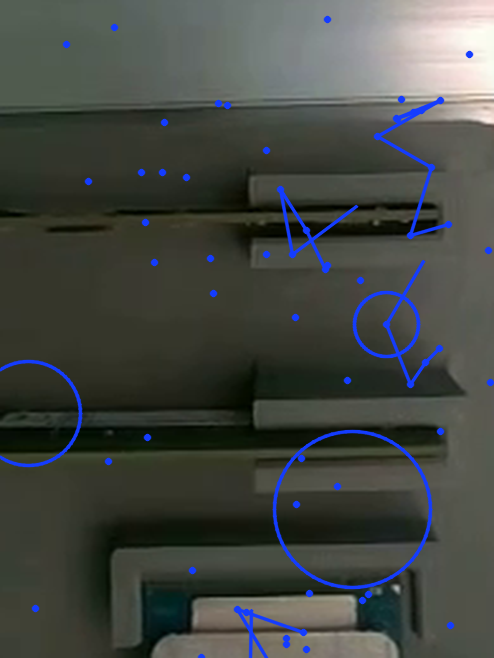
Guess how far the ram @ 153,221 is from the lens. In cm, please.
17.0 cm.

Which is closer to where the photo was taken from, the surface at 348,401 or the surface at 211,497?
The surface at 348,401.

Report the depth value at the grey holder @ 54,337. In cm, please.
18.5 cm.

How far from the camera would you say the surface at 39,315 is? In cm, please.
18.5 cm.

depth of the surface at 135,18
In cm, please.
18.1 cm.

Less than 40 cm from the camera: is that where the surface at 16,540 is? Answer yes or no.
Yes.

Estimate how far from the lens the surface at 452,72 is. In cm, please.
18.3 cm.

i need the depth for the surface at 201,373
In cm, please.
18.5 cm.

